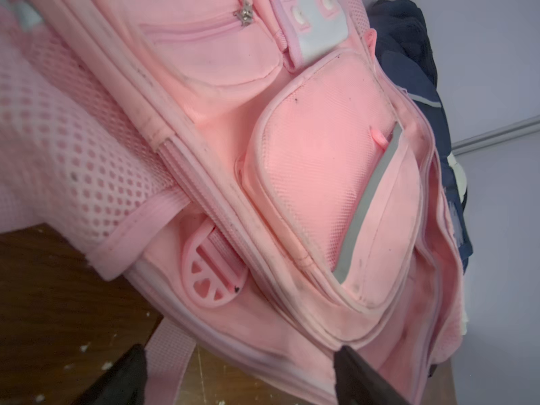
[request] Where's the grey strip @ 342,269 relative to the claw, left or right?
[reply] right
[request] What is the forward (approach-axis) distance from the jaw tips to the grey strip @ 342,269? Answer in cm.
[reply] 3.7 cm
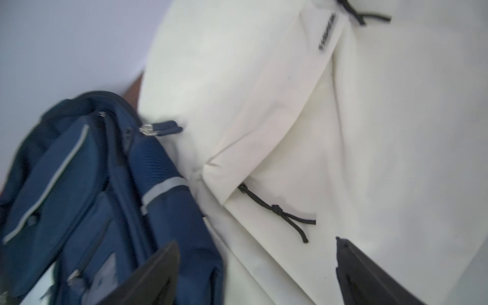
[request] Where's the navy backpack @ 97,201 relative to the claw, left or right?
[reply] left
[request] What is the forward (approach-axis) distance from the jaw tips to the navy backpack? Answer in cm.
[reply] 10.6 cm
